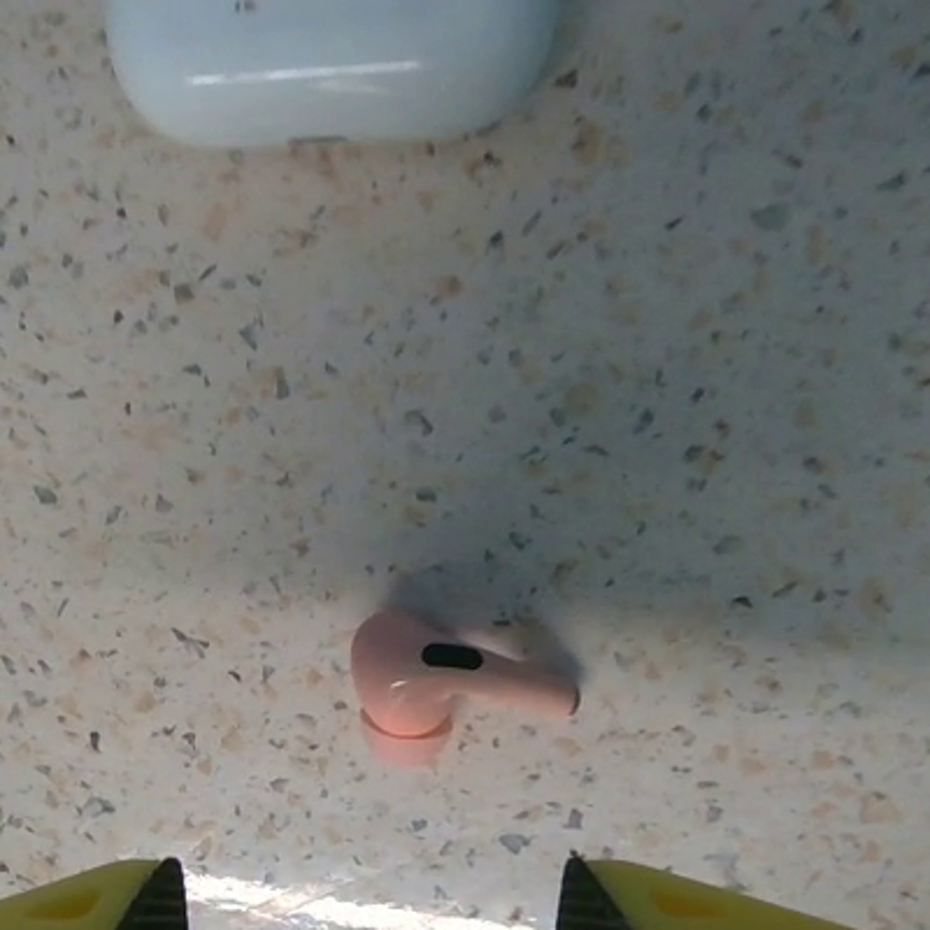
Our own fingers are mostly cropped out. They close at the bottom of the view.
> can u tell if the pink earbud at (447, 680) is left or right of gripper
I'm going with right.
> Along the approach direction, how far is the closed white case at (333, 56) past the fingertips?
Roughly 5.7 cm ahead of the tips.
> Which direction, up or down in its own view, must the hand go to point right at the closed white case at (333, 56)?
Move up in the image.
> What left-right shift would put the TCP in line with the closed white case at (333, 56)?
Approximately 0.4 cm to the left.
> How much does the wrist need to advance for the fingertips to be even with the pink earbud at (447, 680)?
Around 4.1 cm to go.
